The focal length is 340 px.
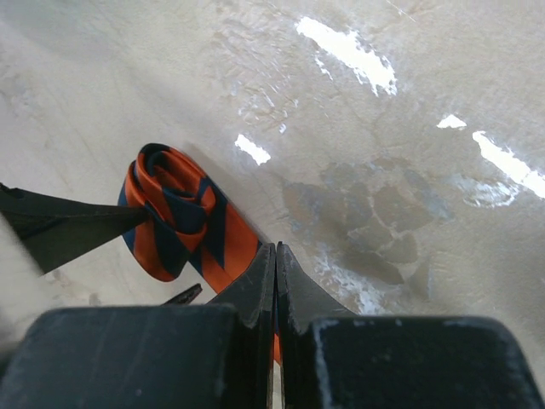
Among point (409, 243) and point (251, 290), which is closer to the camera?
point (251, 290)

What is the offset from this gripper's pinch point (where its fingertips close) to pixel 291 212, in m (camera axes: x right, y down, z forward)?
(0.009, -0.016, 0.050)

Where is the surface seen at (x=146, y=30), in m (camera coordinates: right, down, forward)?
(-0.090, -0.121, 0.224)

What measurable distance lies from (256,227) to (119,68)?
153 millimetres

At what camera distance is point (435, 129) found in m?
0.160

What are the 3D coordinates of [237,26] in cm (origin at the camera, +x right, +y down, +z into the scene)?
(-2.5, -10.8, 19.6)

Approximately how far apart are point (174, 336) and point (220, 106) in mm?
194

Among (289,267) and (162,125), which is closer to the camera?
(289,267)

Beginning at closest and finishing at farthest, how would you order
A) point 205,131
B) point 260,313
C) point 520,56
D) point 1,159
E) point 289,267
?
point 260,313
point 289,267
point 520,56
point 205,131
point 1,159

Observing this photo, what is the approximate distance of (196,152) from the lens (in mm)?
222

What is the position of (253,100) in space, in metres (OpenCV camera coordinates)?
(-0.015, -0.064, 0.198)

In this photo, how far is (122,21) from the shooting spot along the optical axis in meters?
0.231

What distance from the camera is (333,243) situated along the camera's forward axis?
0.191m

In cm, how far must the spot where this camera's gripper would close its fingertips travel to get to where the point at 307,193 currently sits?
5.4

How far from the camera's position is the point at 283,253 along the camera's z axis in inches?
5.15

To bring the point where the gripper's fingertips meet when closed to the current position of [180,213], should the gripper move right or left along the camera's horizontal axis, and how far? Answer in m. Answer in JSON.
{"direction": "left", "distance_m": 0.056}

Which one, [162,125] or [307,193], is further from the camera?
[162,125]

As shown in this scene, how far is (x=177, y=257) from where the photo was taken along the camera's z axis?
0.670 ft

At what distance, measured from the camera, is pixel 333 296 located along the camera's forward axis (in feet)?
0.644

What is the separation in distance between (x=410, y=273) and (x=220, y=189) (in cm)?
12.4

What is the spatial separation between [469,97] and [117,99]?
228 millimetres

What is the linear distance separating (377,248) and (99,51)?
24.0 centimetres

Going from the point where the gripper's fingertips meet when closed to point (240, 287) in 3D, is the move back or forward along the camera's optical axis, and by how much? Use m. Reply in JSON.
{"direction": "back", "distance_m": 0.055}

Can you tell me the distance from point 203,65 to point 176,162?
2.49 inches

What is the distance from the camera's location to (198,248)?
0.735 feet

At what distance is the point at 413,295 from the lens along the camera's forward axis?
0.580 feet

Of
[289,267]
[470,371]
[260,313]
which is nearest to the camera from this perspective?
[470,371]
